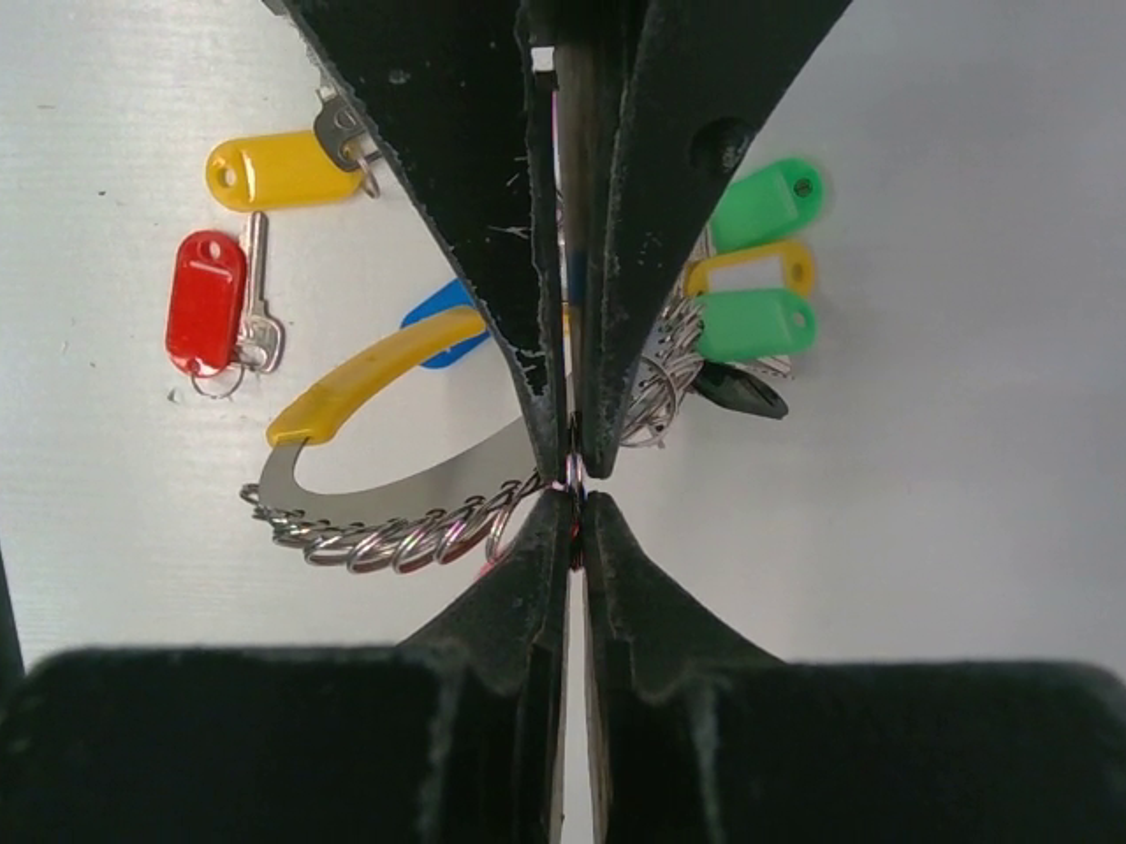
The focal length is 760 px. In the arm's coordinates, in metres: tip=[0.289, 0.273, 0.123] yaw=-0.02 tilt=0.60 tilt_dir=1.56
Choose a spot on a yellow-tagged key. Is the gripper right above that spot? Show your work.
Yellow-tagged key: pixel (270, 171)
Going straight down, the gripper lands at: (578, 376)
Offset right in the image ≈ -0.096 m
Offset up in the image ≈ 0.067 m
Image right, in the arm's axes = (cos(yaw), sin(yaw)) = (cos(-0.02), sin(-0.02)) = (1.000, -0.020)
Image up, in the arm's axes = (-sin(yaw), cos(yaw)) = (0.020, 1.000)
Move = offset right × image right + offset up × image up = -0.096 × (1.000, -0.020) + 0.067 × (0.020, 1.000) = (-0.095, 0.069) m
New position = tip + move = (0.289, 0.273) + (-0.095, 0.069) = (0.194, 0.342) m
Length of the move = √((-0.095)² + 0.069²) = 0.117 m
Lined up (within 0.02 m)? 0.117 ≥ 0.02, so no
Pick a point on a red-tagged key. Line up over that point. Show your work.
Red-tagged key: pixel (203, 324)
Going straight down, the gripper lands at: (578, 376)
Offset right in the image ≈ -0.123 m
Offset up in the image ≈ 0.020 m
Image right, in the arm's axes = (cos(yaw), sin(yaw)) = (cos(-0.02), sin(-0.02)) = (1.000, -0.020)
Image up, in the arm's axes = (-sin(yaw), cos(yaw)) = (0.020, 1.000)
Move = offset right × image right + offset up × image up = -0.123 × (1.000, -0.020) + 0.020 × (0.020, 1.000) = (-0.123, 0.022) m
New position = tip + move = (0.289, 0.273) + (-0.123, 0.022) = (0.166, 0.295) m
Length of the move = √((-0.123)² + 0.022²) = 0.125 m
Lined up already (within 0.02 m)? 0.125 ≥ 0.02, so no
